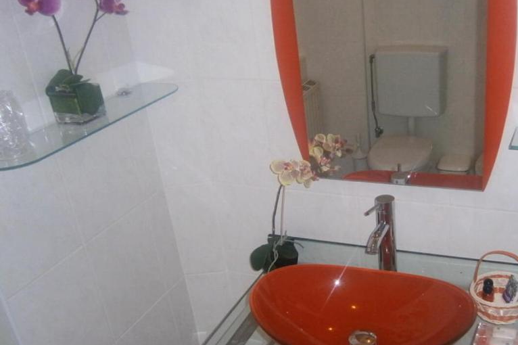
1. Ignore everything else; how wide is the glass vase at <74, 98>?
0.09 m
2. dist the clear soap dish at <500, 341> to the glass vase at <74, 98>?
0.91 m
